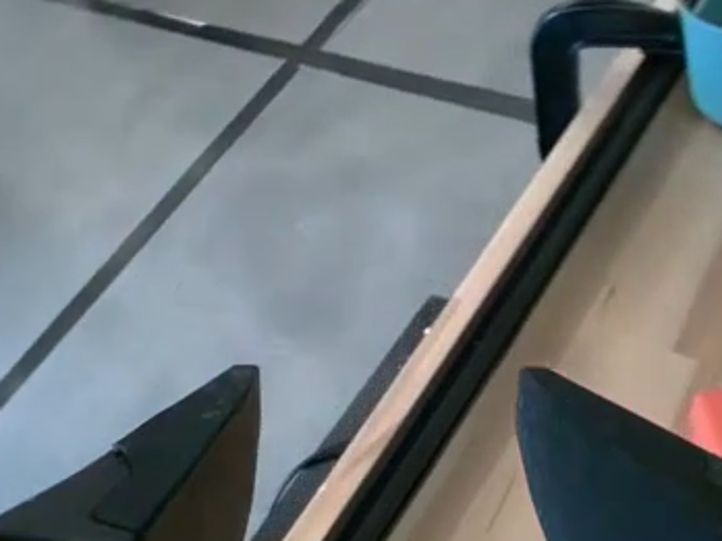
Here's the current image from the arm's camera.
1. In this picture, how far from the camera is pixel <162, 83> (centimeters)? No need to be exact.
It's about 232 cm away.
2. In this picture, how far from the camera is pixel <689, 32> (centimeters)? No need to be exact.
It's about 36 cm away.
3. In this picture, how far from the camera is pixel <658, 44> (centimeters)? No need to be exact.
It's about 42 cm away.
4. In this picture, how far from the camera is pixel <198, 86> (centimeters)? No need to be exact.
It's about 224 cm away.
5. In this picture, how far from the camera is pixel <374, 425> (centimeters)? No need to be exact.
It's about 35 cm away.
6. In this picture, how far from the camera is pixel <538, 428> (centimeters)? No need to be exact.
It's about 10 cm away.
